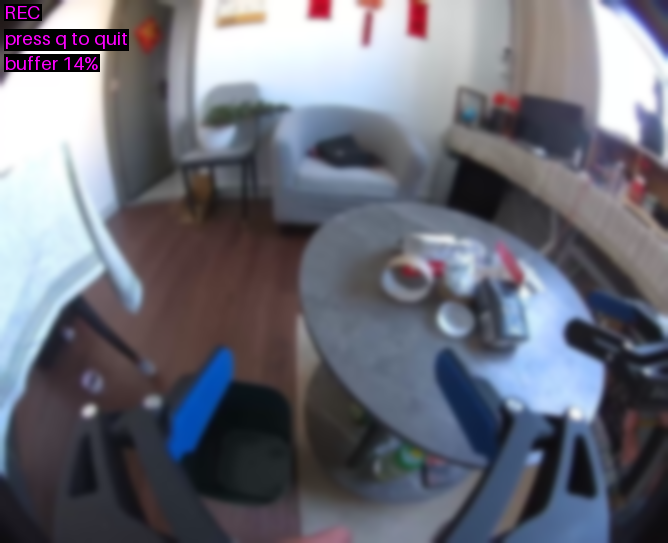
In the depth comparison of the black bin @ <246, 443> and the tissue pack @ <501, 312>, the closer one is the tissue pack.
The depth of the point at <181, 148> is 214.8 cm.
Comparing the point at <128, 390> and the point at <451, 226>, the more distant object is the point at <128, 390>.
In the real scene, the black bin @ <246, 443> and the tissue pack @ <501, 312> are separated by 63.4 cm, point to point.
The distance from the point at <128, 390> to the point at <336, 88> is 182.0 cm.
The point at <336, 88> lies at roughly 127.5 cm from the camera.
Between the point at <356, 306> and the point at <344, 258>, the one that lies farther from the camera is the point at <344, 258>.
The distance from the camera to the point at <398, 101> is 133.6 cm.
